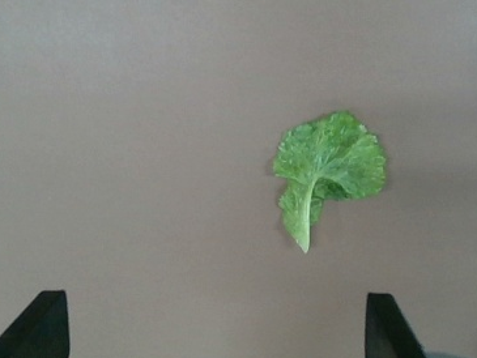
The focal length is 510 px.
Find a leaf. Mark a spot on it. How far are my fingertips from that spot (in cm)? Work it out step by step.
Where the fingertips would meet: pixel (216, 322), depth ≈ 16.4 cm
Leaf: pixel (329, 158), depth ≈ 61.0 cm
Forward = object depth − fingertip depth = 61.0 − 16.4 = 44.6 cm
Right of the fingertips ≈ 10.8 cm
Down from the fingertips ≈ -2.9 cm
Distance = √(forward² + right² + down²) = √(44.6² + 10.8² + (-2.9)²) = 46.0 cm
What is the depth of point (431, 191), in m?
0.63
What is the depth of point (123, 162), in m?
0.63
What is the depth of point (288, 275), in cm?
64.9
